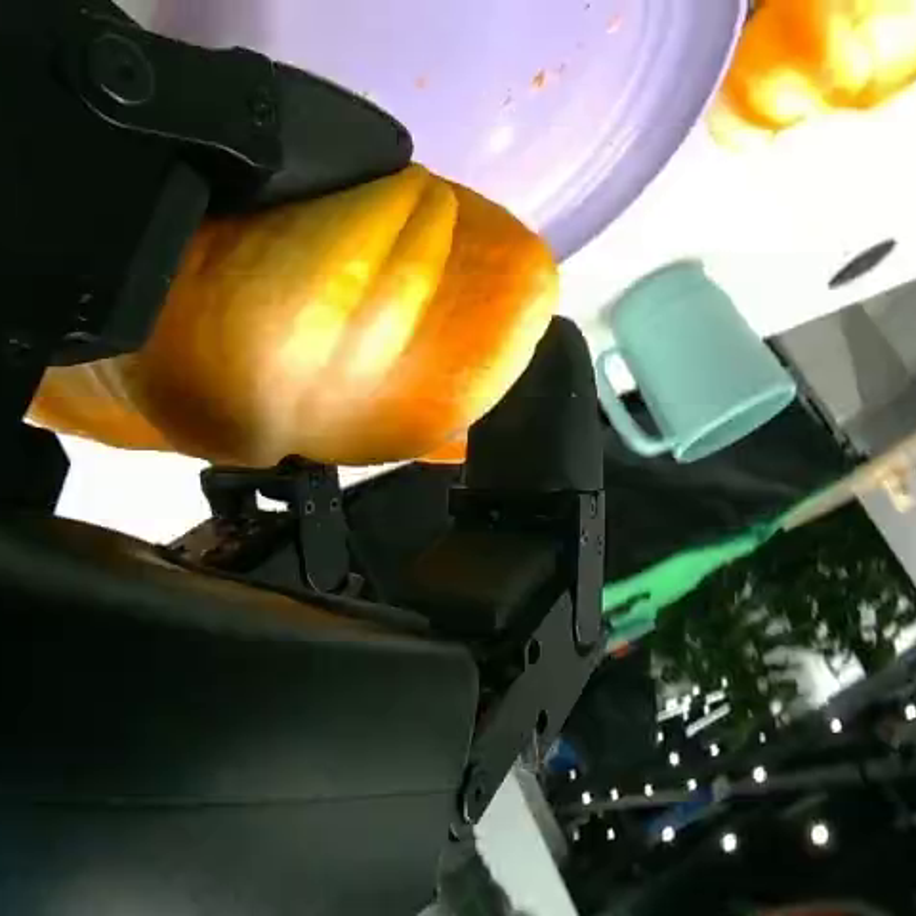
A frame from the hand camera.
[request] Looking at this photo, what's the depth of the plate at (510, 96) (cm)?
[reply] 24 cm from the camera.
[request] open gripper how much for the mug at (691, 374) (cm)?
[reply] I'd say 9 cm.
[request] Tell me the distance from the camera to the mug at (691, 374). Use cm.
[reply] Somewhere near 40 cm.
